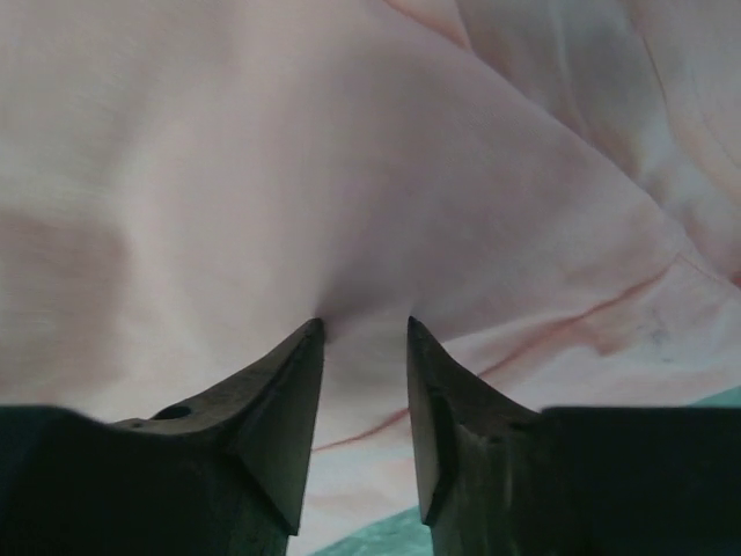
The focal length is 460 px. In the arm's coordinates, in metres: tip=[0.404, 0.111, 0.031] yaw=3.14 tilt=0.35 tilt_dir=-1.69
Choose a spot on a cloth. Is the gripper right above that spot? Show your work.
Cloth: pixel (507, 173)
Spot straight below the gripper: (363, 331)
Error right in the image ~ 0.042 m
Error up in the image ~ 0.051 m
Image right, in the arm's axes = (cos(yaw), sin(yaw)) = (cos(3.14), sin(3.14)) = (-1.000, 0.002)
Image up, in the arm's axes = (-sin(yaw), cos(yaw)) = (-0.002, -1.000)
Move = error right * image right + error up * image up = 0.042 * (-1.000, 0.002) + 0.051 * (-0.002, -1.000) = (-0.042, -0.051) m
Target = tip + move = (0.404, 0.111) + (-0.042, -0.051) = (0.362, 0.060) m
Length of the move = sqrt((-0.042)**2 + (-0.051)**2) = 0.066 m
Lined up (within 0.02 m)? 0.066 >= 0.02, so no
